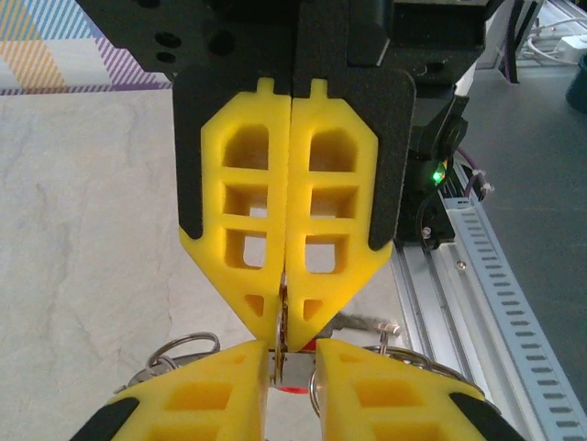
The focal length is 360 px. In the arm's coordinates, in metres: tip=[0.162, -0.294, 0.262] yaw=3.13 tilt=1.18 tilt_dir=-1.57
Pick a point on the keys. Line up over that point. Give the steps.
Keys: pixel (295, 370)
Going straight down, the gripper lands at: (291, 358)
Gap right in the picture ≈ 0.001 m
Gap up in the picture ≈ -0.001 m
Picture right, in the arm's axes = (cos(yaw), sin(yaw)) = (cos(3.13), sin(3.13)) = (-1.000, 0.012)
Picture up, in the arm's axes = (-sin(yaw), cos(yaw)) = (-0.012, -1.000)
Move = gap right × picture right + gap up × picture up = 0.001 × (-1.000, 0.012) + (-0.001) × (-0.012, -1.000) = (-0.001, 0.001) m
Goal = tip + move = (0.162, -0.294) + (-0.001, 0.001) = (0.161, -0.293) m
Distance to move = √((-0.001)² + 0.001²) = 0.001 m
Already lined up (within 0.02 m)? 0.001 < 0.02, so yes
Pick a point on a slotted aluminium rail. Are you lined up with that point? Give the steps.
Slotted aluminium rail: pixel (459, 277)
Going straight down, the gripper lands at: (291, 358)
Gap right in the picture ≈ 0.174 m
Gap up in the picture ≈ 0.176 m
Picture right, in the arm's axes = (cos(yaw), sin(yaw)) = (cos(3.13), sin(3.13)) = (-1.000, 0.012)
Picture up, in the arm's axes = (-sin(yaw), cos(yaw)) = (-0.012, -1.000)
Move = gap right × picture right + gap up × picture up = 0.174 × (-1.000, 0.012) + 0.176 × (-0.012, -1.000) = (-0.176, -0.174) m
Goal = tip + move = (0.162, -0.294) + (-0.176, -0.174) = (-0.014, -0.468) m
Distance to move = √((-0.176)² + (-0.174)²) = 0.247 m
Lined up (within 0.02 m)? 0.247 ≥ 0.02, so no
